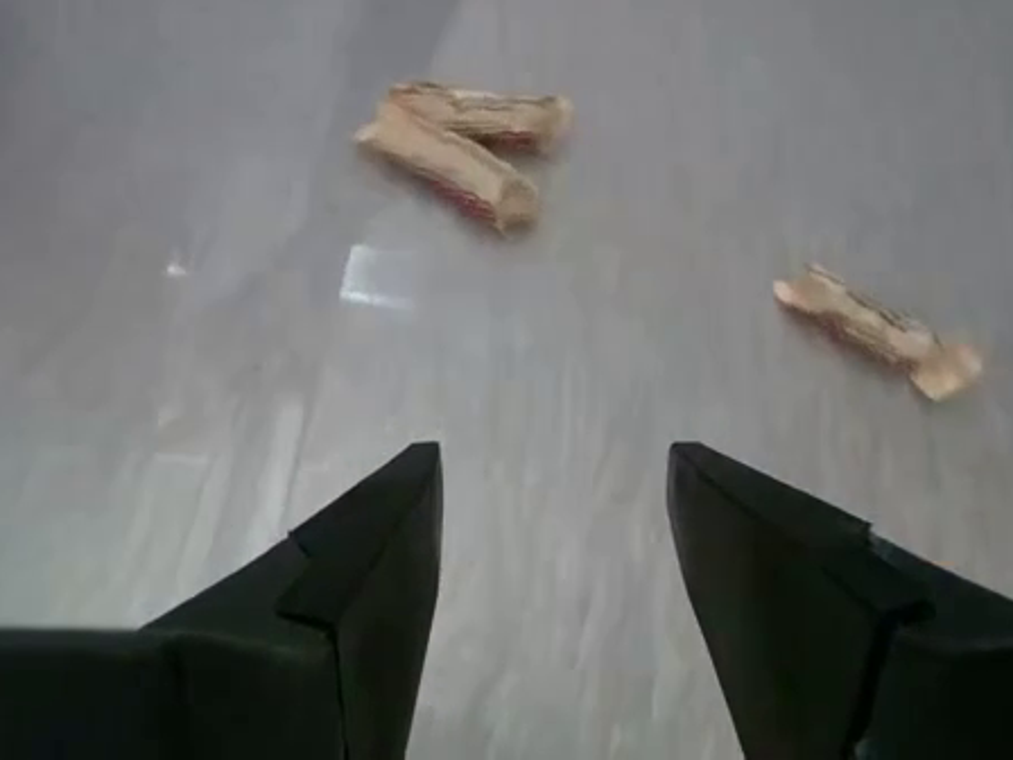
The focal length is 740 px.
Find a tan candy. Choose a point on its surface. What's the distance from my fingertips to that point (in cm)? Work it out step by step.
Where the fingertips would meet: pixel (557, 488), depth ≈ 11.0 cm
Tan candy: pixel (882, 331), depth ≈ 29.2 cm
Ahead = object depth − fingertip depth = 29.2 − 11.0 = 18.2 cm
Right of the fingertips ≈ 14.7 cm
Down from the fingertips ≈ -3.1 cm
Total distance = √(ahead² + right² + down²) = √(18.2² + 14.7² + (-3.1)²) = 23.6 cm
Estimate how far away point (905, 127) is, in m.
0.373
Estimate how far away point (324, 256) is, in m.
0.293
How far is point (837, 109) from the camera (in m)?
0.373
